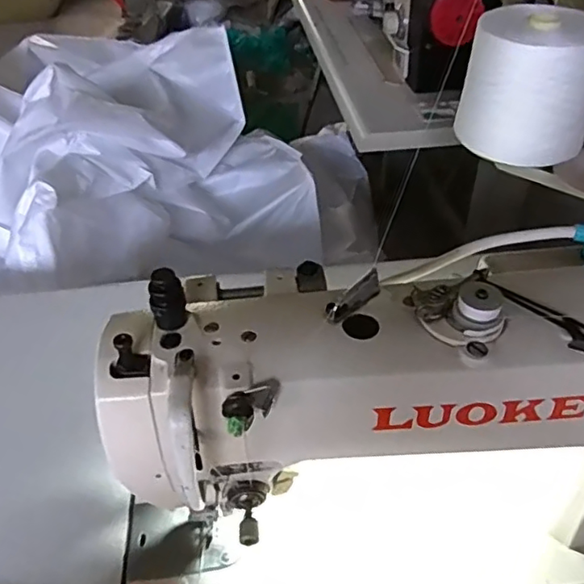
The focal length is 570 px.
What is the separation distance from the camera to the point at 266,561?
0.450 m

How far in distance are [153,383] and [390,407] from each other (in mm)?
130

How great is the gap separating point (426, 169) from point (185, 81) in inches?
42.65

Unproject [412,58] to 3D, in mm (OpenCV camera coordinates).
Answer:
(248, -480, 1163)

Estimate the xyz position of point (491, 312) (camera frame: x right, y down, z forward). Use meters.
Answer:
(0.114, 0.012, 0.321)

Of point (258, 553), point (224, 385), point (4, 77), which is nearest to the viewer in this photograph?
point (224, 385)

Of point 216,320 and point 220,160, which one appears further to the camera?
point 220,160

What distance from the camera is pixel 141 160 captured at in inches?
43.33

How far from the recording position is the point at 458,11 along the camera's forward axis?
3.378 feet

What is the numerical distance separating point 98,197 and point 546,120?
70.8cm

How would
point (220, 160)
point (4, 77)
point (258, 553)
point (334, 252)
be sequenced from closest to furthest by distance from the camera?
point (258, 553), point (334, 252), point (220, 160), point (4, 77)

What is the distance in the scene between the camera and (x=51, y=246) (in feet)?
2.769

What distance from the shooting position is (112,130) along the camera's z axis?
101.9 cm

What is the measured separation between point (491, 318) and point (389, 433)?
0.292ft

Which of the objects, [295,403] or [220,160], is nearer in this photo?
[295,403]

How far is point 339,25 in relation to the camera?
1687 mm

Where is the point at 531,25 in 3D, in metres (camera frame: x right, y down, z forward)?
(0.293, -0.325, 0.682)

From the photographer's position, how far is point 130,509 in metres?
0.485

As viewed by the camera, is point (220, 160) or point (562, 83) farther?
point (220, 160)

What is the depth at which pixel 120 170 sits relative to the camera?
1044 millimetres

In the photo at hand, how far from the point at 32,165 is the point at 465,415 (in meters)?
0.827

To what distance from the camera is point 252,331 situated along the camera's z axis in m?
0.330

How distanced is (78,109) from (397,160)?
1.430 metres
